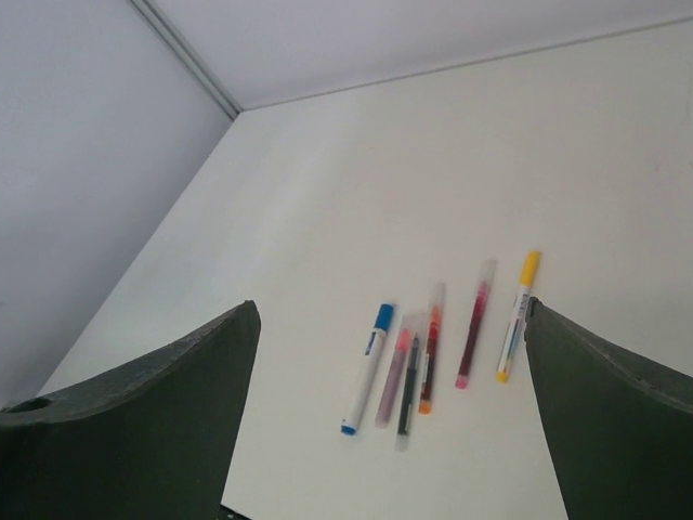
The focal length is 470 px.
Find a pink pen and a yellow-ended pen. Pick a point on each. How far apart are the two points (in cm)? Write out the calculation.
Pink pen: pixel (403, 343), depth: about 49.4 cm
Yellow-ended pen: pixel (531, 265), depth: about 47.4 cm
Offset in the image plane: about 15.3 cm
Depth offset = 49.4 - 47.4 = 2.0 cm
Distance = sqrt(offset in the image plane^2 + depth offset^2) = sqrt(15.3^2 + 2.0^2) = 15.4 cm
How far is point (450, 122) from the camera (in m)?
0.69
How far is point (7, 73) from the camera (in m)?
0.76
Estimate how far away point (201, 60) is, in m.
1.01
